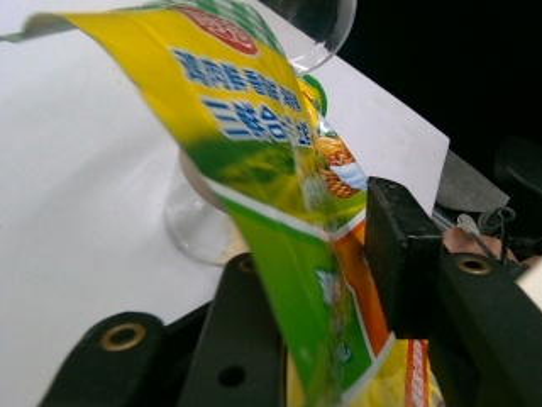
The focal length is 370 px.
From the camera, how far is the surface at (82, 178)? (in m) 0.267 meters
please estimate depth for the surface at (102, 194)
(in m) 0.267 meters
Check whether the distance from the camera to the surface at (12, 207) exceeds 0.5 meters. No
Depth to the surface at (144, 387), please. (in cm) 5.4 centimeters
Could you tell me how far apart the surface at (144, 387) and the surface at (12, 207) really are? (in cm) 23.7 centimeters
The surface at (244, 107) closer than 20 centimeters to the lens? Yes
